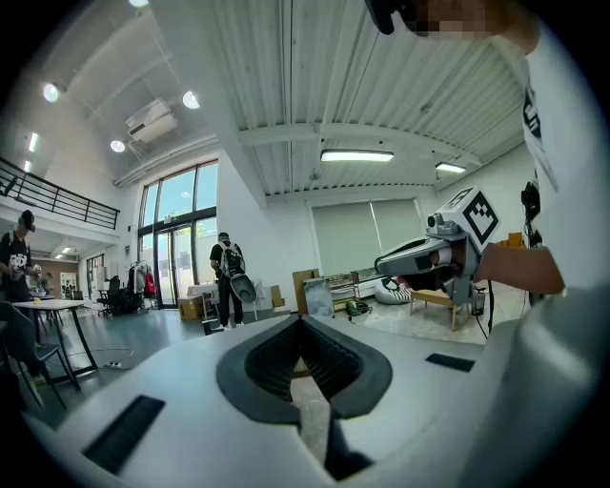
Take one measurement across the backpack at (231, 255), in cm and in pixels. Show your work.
Real size ≈ 48.1 cm
Endpoints: (231, 243), (233, 276)
Size in the image = √((233 - 231)² + (276 - 243)²) = 33 px
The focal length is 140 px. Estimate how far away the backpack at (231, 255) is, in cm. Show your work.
Distance = focal length × real size / size in the image = 140 × 48.1 / 33 = 204.1 cm
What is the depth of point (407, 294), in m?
2.522
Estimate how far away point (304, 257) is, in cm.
330.6
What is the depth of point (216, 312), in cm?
276.9
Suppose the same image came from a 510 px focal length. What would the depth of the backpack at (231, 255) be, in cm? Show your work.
Distance = focal length × real size / size in the image = 510 × 48.1 / 33 = 743.4 cm
